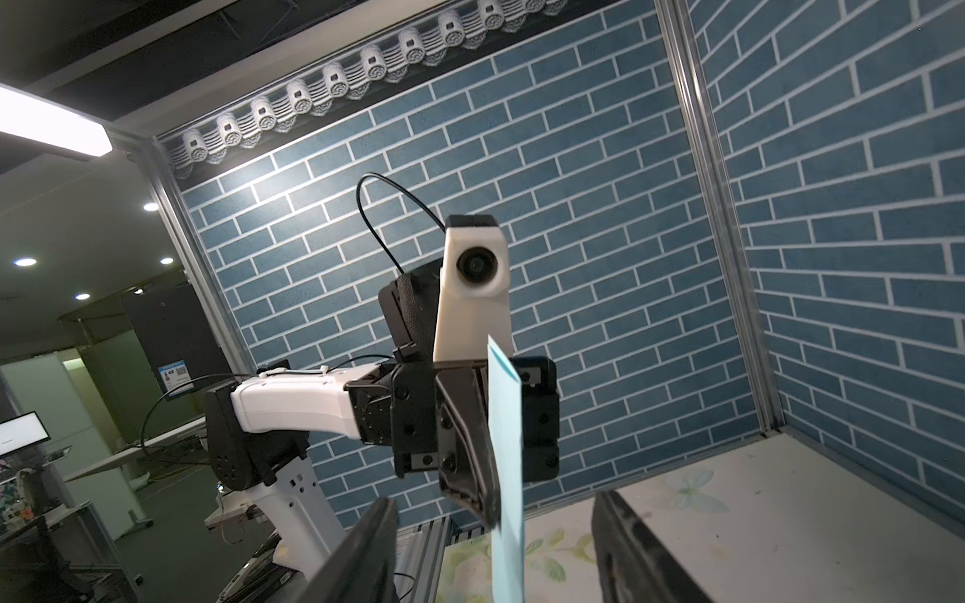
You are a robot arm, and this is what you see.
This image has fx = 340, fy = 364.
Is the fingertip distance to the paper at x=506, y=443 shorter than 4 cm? Yes.
